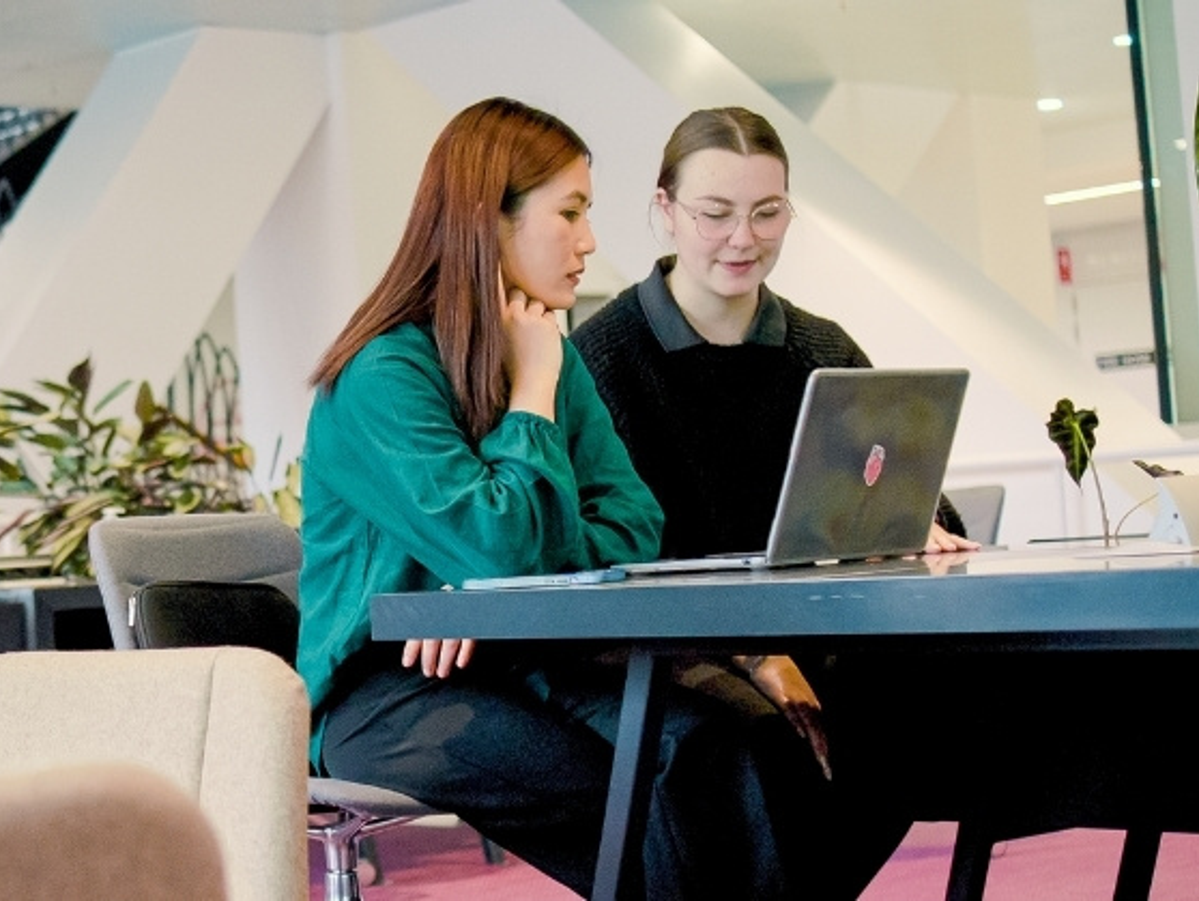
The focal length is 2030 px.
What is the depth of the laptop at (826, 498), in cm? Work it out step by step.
Endpoints: (623, 568), (967, 372)
True size: about 40.2 cm
Size in the image = sqrt((967 - 623)^2 + (568 - 372)^2) = 396 px
Depth = focal length * true size / size in the image = 2030 * 40.2 / 396 = 206.1 cm
